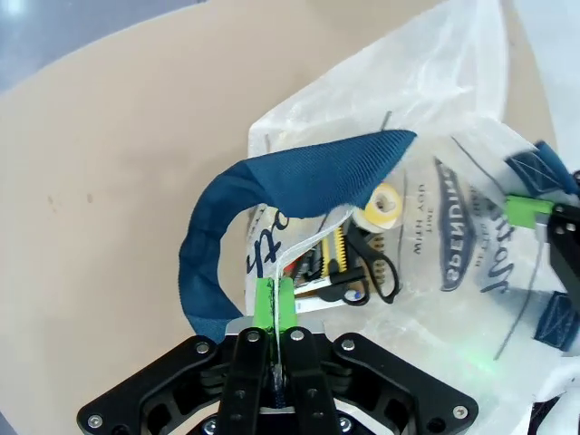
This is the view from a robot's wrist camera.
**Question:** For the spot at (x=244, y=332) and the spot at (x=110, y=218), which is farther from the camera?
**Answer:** The spot at (x=110, y=218)

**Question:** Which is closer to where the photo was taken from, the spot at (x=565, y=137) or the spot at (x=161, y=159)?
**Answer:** The spot at (x=161, y=159)

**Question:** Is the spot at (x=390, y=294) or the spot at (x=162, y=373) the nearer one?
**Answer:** The spot at (x=162, y=373)

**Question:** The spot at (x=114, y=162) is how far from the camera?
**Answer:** 34.9 cm

